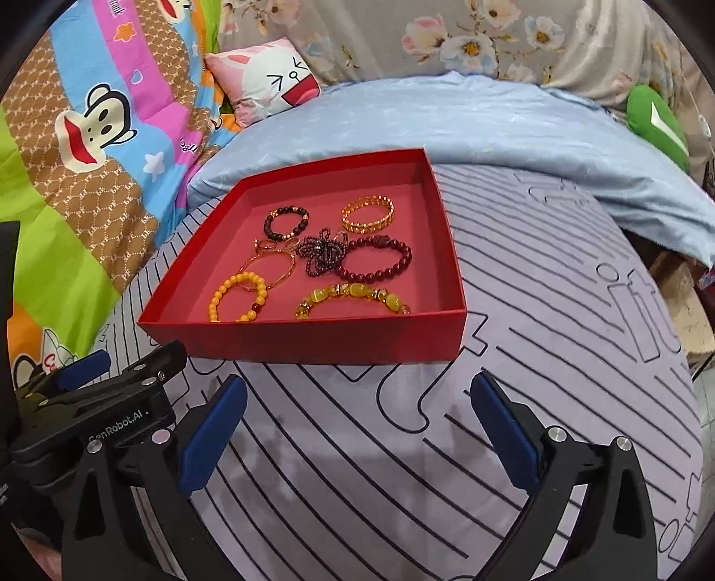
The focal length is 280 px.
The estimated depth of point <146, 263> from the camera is 345 millimeters.
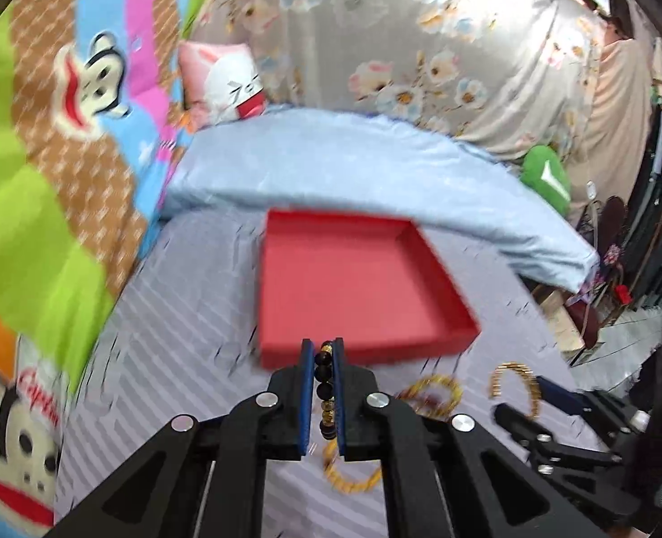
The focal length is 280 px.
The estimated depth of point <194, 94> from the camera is 677 millimeters.
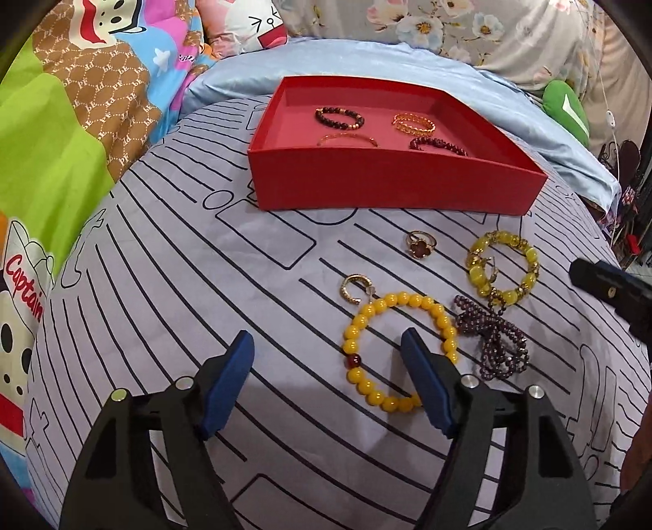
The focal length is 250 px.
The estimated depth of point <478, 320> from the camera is 120 millimeters.
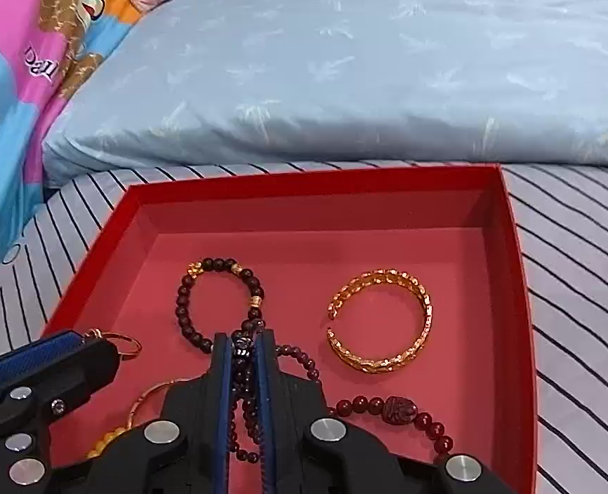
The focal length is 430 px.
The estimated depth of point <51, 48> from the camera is 447 millimeters.
